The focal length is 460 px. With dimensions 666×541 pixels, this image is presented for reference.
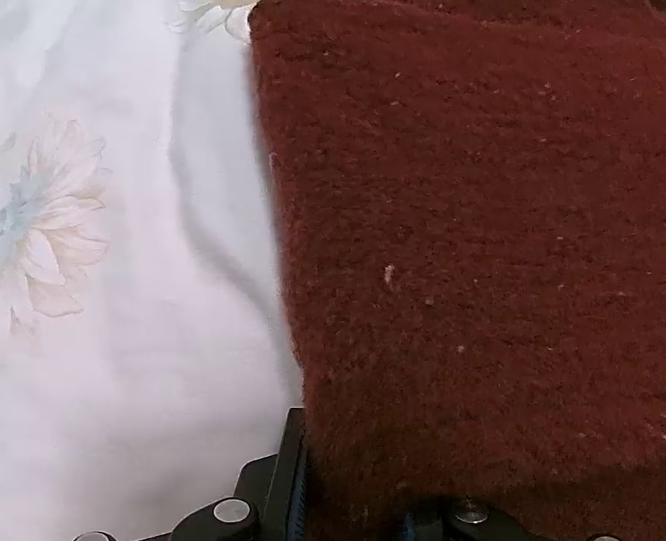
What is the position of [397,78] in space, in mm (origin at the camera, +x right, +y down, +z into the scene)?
(19, -57, 129)

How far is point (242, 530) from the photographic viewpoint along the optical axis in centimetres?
6.8

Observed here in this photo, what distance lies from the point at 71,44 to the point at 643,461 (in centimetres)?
30.1

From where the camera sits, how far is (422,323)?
0.325ft

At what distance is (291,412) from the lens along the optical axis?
0.332 ft

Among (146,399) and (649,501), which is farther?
(146,399)

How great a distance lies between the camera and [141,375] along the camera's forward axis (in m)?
0.13

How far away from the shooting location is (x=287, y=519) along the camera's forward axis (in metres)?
0.07

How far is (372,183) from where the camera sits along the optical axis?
0.11 m

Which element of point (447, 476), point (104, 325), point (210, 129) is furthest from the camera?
point (210, 129)

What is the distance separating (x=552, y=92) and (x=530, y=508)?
12.1 centimetres

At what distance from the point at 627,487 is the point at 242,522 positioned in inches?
3.49

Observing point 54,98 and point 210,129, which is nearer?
point 210,129

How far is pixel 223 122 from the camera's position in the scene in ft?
0.53

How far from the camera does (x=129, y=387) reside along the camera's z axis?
0.410 ft

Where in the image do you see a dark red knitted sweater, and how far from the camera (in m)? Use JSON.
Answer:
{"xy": [529, 215], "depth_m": 0.110}

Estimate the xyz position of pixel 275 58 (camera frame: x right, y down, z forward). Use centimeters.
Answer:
(-1.8, -6.6, 13.4)

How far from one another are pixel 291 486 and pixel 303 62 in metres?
0.12
